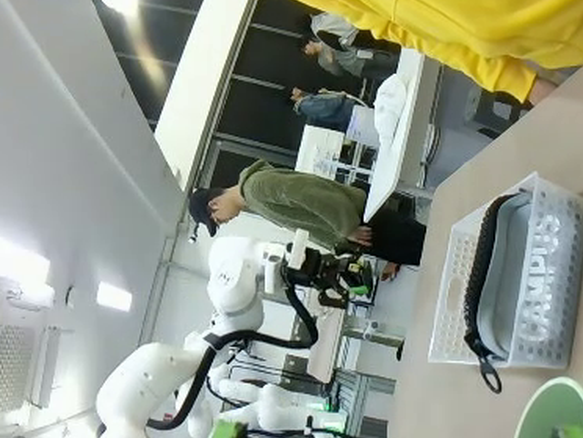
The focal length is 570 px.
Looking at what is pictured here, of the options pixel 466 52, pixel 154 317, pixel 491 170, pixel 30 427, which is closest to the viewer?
pixel 466 52

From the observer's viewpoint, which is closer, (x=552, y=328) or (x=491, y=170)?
(x=552, y=328)

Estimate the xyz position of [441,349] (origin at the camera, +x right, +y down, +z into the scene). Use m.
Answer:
(0.217, 0.190, 0.791)

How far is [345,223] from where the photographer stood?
8.070 feet

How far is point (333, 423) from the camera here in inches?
91.28

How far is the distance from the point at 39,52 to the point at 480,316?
8.791 feet

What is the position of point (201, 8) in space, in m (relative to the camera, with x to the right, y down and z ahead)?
(-1.035, -2.320, 5.963)

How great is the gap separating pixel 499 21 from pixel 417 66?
4.530 feet

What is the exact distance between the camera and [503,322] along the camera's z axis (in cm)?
55.7

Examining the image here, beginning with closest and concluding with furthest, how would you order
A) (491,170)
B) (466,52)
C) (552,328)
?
(552,328) → (466,52) → (491,170)

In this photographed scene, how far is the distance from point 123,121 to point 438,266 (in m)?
3.321

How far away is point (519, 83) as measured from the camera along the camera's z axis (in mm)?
828

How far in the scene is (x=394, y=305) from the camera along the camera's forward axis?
457.5 centimetres

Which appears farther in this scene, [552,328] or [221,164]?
[221,164]

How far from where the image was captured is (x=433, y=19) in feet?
2.416

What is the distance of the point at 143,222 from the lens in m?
4.936

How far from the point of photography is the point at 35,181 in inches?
114.11

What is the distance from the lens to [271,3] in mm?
6302

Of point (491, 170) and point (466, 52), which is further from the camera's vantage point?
point (491, 170)

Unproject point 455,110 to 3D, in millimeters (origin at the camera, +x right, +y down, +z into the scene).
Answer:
(986, -673, 3325)

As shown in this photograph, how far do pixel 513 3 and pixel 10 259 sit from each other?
273.1 cm

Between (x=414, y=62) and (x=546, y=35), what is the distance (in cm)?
148.1

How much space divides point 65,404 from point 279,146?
3536 millimetres
